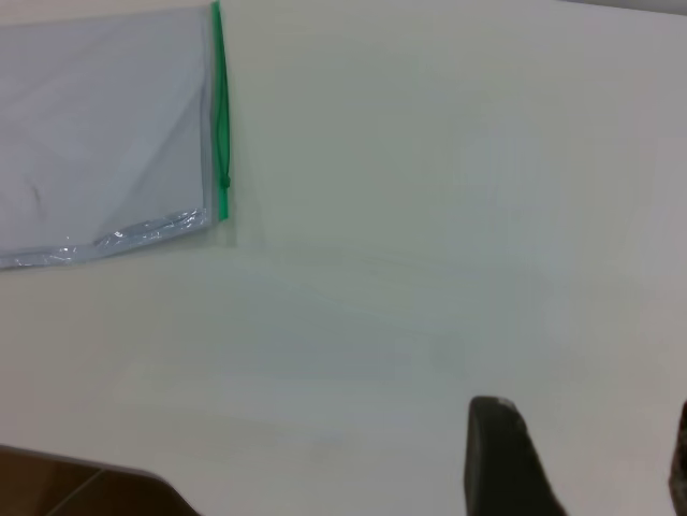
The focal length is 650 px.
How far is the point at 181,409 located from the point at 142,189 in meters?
0.20

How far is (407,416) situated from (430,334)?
0.07 m

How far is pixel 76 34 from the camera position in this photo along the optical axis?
2.198ft

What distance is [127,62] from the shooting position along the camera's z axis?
0.65m

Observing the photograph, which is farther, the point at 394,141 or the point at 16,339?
the point at 394,141

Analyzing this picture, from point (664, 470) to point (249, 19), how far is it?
55.6 centimetres

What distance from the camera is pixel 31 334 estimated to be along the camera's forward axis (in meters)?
0.51

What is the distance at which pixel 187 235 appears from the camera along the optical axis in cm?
55.0

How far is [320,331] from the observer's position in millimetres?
505

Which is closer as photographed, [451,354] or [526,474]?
[526,474]

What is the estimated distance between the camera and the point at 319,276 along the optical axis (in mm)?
529

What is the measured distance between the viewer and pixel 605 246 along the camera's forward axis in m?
0.54

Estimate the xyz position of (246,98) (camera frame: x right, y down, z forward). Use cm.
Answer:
(-8.7, -15.8, 62.7)

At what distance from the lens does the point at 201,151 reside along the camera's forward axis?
1.945ft

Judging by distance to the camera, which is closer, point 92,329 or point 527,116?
point 92,329

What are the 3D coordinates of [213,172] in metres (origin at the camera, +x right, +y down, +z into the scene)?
(-0.111, -0.081, 0.581)

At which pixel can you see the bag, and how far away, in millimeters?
[106, 140], 600 millimeters

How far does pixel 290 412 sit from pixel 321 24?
410mm
